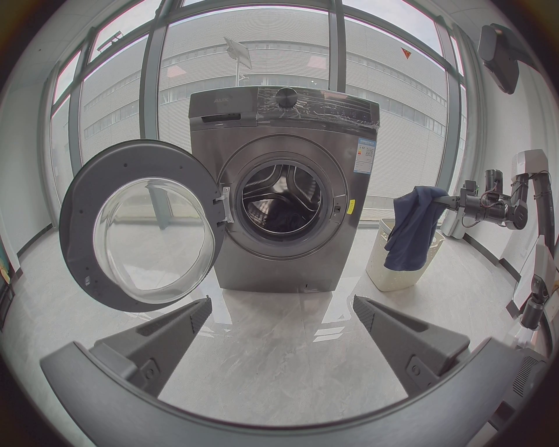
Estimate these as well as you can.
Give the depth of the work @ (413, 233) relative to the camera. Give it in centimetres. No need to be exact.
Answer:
35 centimetres.
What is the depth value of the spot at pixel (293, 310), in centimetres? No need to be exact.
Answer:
64 centimetres.
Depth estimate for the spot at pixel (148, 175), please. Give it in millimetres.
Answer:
254 millimetres.
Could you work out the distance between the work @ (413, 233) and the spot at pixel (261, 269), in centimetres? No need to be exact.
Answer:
57 centimetres.
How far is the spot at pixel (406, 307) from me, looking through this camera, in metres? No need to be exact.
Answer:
0.59 metres.
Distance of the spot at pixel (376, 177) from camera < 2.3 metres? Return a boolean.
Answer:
True
